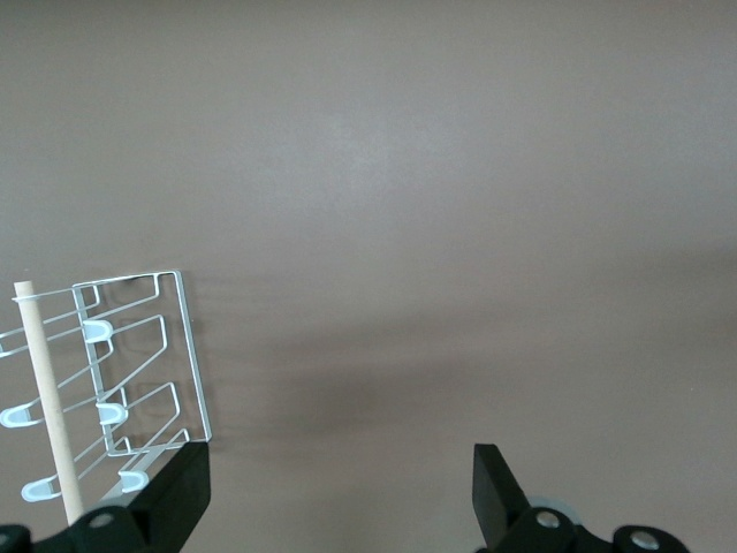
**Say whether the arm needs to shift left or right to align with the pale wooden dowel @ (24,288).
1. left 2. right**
1

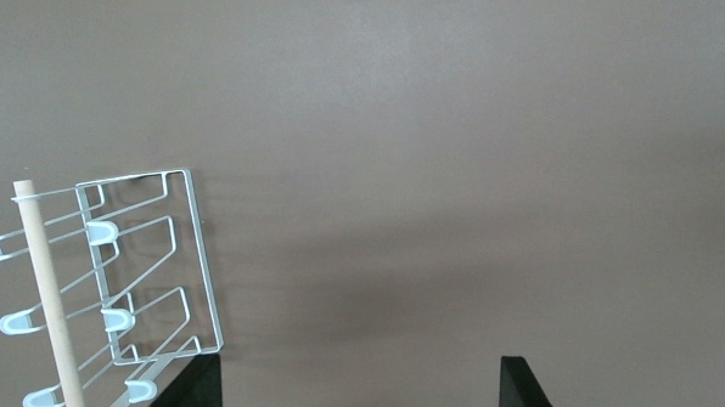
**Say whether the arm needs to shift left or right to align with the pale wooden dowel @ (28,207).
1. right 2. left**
2

